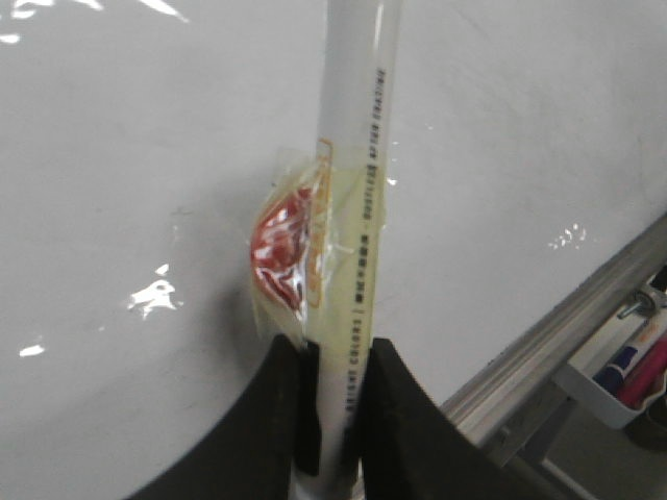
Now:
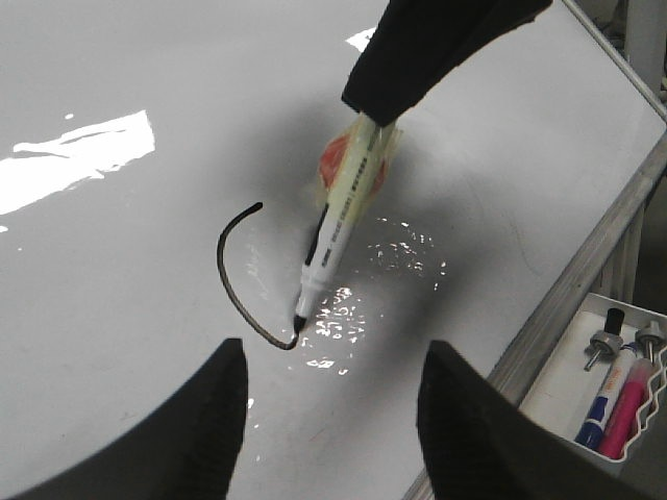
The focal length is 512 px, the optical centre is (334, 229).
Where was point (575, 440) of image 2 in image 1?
[594, 378]
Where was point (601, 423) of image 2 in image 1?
[624, 371]
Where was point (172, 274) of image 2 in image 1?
[267, 55]
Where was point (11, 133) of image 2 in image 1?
out of view
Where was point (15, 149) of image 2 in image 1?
out of view
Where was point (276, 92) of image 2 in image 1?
out of view
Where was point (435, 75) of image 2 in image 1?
moved
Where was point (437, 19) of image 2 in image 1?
moved
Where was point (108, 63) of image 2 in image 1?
out of view
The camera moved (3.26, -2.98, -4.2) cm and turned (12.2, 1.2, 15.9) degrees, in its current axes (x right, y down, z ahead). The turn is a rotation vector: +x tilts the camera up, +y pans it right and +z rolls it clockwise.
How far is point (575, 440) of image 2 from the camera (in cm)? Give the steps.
In image 1: (594, 378)
Lens distortion: small
With the camera's turn undone = (594, 378) rotated by (-12.2, -1.2, -15.9) degrees = (647, 418)
Parallax in x = 647 - 575 = 72 px
Pixels from centre = 647 - 334 = 313 px
Depth = (focal length · move right - pixels from centre · move ahead) / parallax = (512 · 3.26 - 313 · (-4.2)) / 72 = (1669.12 - (-1314.6)) / 72 = 2983.72 / 72 = 41.4 cm
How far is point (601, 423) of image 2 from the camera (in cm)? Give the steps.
In image 1: (624, 371)
Lens distortion: small
With the camera's turn undone = (624, 371) rotated by (-12.2, -1.2, -15.9) degrees = (674, 401)
Parallax in x = 674 - 601 = 73 px
Pixels from centre = 674 - 334 = 340 px
Depth = (focal length · move right - pixels from centre · move ahead) / parallax = (512 · 3.26 - 340 · (-4.2)) / 73 = (1669.12 - (-1428)) / 73 = 3097.12 / 73 = 42.4 cm
